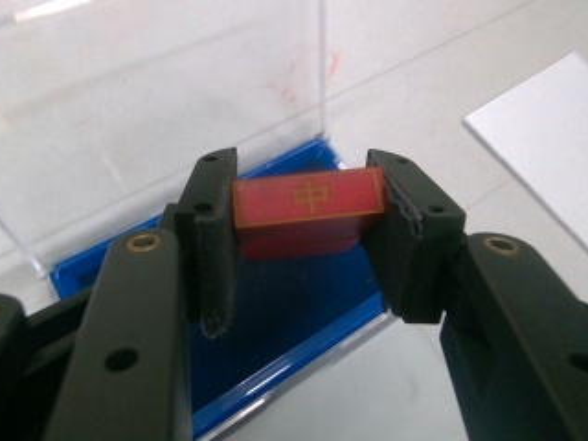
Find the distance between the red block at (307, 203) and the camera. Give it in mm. approximately 93 mm
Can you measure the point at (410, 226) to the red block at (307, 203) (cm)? approximately 2.4 cm
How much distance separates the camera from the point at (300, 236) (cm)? approximately 10.0 cm
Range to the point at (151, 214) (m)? approximately 0.180 m
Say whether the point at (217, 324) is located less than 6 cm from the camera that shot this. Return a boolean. false
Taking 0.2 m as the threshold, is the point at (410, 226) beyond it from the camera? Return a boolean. false
